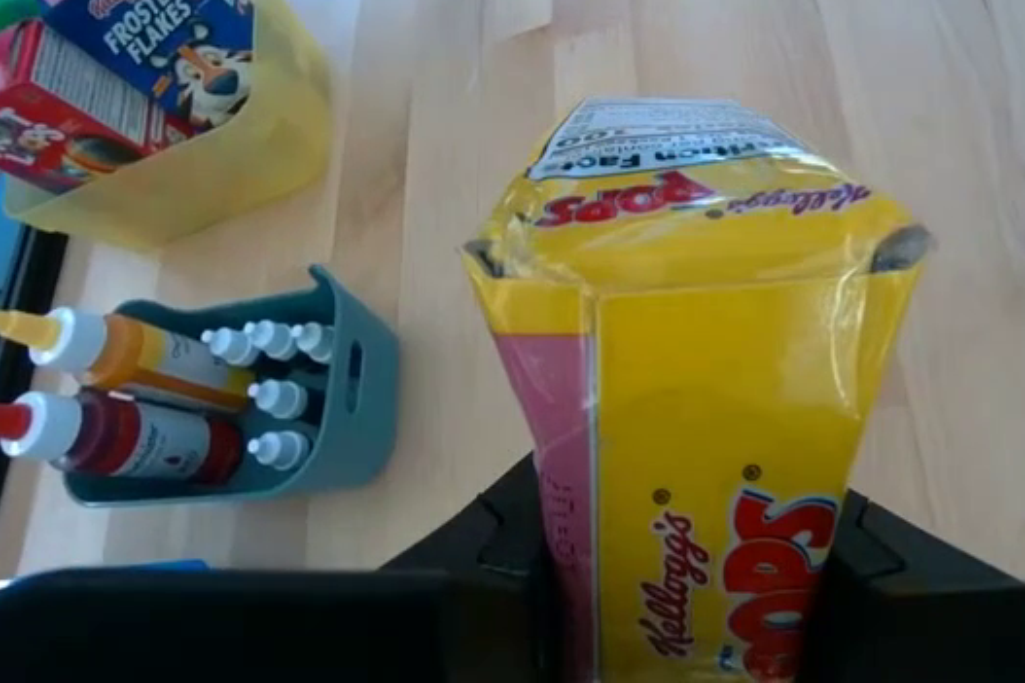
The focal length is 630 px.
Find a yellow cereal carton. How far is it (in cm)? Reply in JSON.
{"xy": [691, 265], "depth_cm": 5.4}
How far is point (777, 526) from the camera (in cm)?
6.0
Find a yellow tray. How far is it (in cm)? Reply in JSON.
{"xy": [246, 164], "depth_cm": 36.2}
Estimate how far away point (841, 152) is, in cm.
28.2
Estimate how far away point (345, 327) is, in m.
0.277
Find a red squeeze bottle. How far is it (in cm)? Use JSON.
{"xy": [104, 436], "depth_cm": 27.4}
